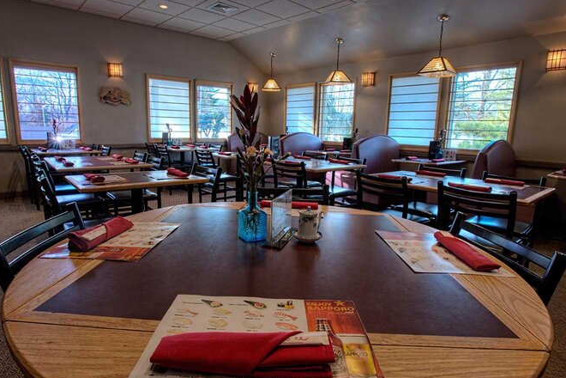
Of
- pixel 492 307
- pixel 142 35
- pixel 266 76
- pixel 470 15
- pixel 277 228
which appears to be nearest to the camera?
pixel 492 307

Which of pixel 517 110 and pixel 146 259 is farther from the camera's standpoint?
pixel 517 110

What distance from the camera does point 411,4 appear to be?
4896mm

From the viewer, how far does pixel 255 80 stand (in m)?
8.57

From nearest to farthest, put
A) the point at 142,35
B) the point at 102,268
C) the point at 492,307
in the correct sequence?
the point at 492,307
the point at 102,268
the point at 142,35

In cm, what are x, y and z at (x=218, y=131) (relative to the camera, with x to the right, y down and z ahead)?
(-158, -138, 818)

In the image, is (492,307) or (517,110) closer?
(492,307)

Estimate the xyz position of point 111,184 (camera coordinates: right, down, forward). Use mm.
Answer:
(-1399, -37, 2715)

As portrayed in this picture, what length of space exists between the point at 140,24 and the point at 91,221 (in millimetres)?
5504

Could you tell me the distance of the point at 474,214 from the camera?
8.23 feet

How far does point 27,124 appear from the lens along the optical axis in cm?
570

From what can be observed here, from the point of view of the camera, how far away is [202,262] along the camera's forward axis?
112 cm

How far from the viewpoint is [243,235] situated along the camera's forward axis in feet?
4.39

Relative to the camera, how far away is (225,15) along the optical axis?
5.86 m

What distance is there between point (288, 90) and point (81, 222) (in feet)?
24.4

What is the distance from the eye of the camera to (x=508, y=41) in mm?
4914

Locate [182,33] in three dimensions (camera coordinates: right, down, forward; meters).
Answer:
(-2.15, -3.29, 7.19)

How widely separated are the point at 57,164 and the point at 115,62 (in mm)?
3453

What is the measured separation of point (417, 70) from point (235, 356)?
20.9ft

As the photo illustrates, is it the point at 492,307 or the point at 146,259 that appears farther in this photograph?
the point at 146,259

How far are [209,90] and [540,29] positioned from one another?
612cm

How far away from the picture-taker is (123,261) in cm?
111

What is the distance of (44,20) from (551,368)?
7624 millimetres
